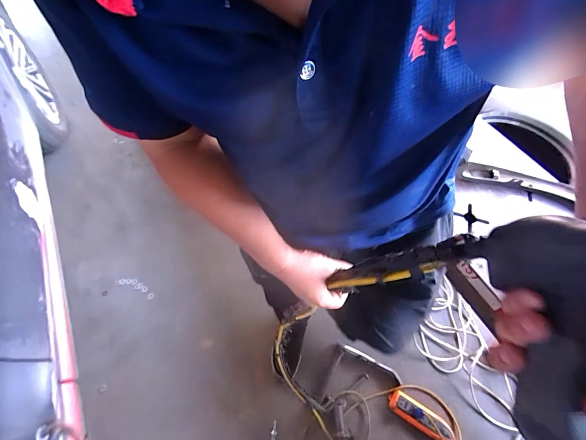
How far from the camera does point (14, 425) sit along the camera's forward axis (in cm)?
50.6

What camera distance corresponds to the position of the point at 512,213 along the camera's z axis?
103.0 cm

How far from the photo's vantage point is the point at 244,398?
3.593ft

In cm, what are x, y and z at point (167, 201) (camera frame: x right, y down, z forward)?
(-65.1, -9.7, 161.8)

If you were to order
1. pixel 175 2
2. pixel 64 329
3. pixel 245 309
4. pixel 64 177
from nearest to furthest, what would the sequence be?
pixel 175 2 → pixel 64 329 → pixel 245 309 → pixel 64 177

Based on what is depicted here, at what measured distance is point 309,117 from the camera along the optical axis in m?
0.234

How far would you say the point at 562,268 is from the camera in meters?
0.207

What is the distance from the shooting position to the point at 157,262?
1413 millimetres

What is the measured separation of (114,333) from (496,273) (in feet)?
4.415

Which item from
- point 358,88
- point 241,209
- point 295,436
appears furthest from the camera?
point 295,436

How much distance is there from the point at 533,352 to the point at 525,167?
1.154 metres

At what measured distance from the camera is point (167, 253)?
1.445 meters

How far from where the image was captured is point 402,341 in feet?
2.223

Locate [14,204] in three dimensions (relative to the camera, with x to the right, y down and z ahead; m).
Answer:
(-0.714, -0.041, 0.798)

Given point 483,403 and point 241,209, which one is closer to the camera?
point 241,209

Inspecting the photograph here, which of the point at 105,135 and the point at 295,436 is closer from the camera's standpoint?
the point at 295,436

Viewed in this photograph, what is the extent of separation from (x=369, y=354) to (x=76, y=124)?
2045 mm

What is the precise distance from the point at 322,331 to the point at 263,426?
0.372 metres

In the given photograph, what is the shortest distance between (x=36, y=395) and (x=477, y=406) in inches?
52.39

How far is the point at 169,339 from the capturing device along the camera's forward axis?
1204 mm

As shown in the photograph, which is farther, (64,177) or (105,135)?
(105,135)

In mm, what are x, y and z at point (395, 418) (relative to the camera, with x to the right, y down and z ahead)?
(362, 697, 1098)

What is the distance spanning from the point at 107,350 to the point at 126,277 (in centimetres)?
29.4
